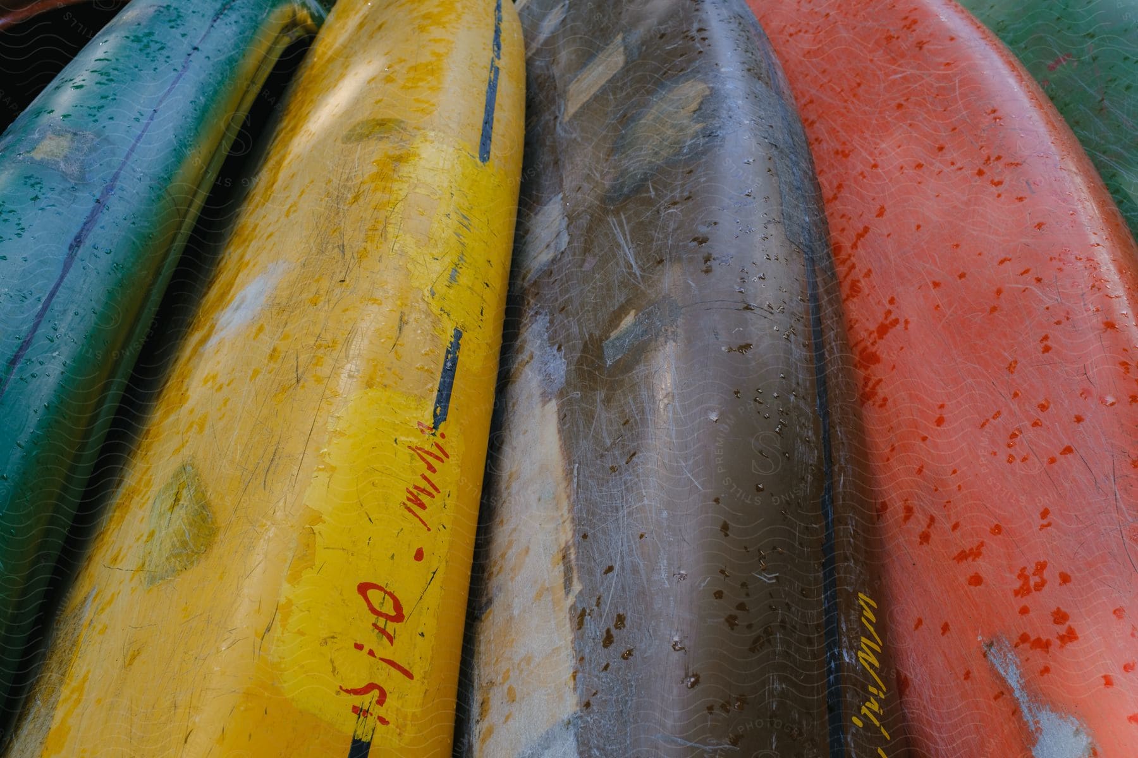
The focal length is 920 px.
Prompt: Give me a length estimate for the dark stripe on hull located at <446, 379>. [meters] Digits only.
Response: 0.112

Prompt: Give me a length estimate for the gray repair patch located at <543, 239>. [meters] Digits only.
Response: 0.129

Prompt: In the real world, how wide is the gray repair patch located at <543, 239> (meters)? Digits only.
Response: 0.057

